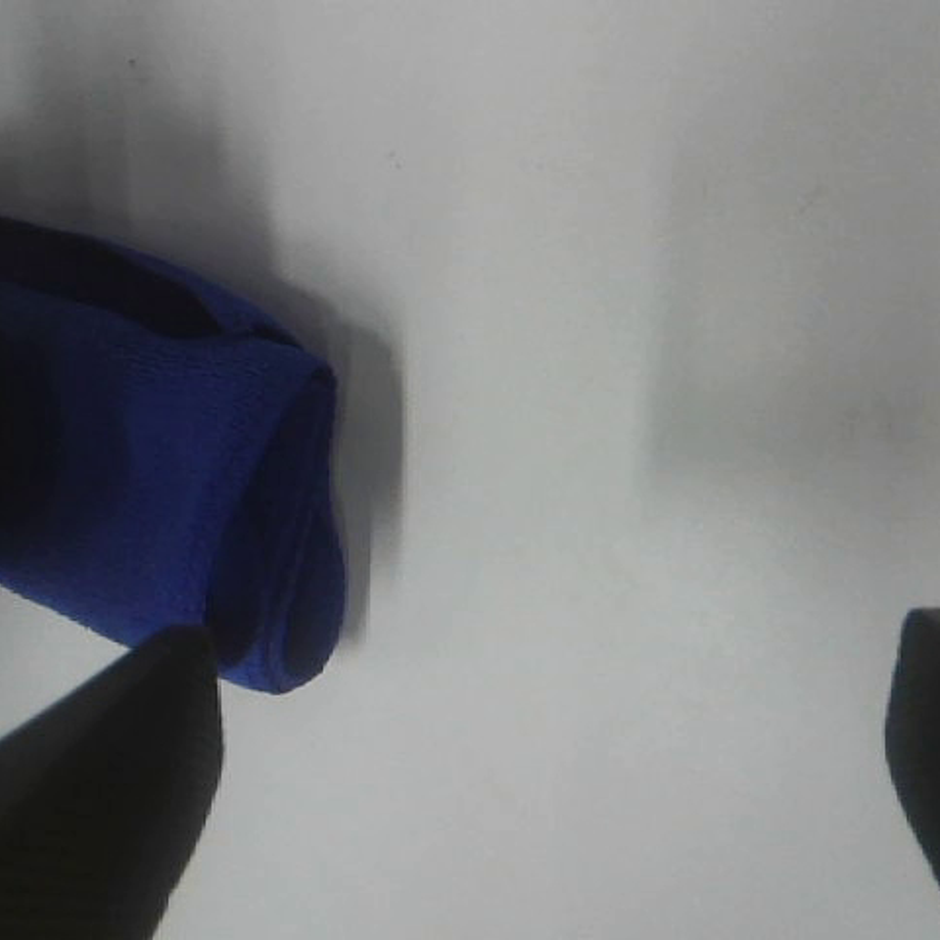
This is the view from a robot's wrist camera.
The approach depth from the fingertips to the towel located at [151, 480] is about 2.9 in.
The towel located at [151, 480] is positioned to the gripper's left.
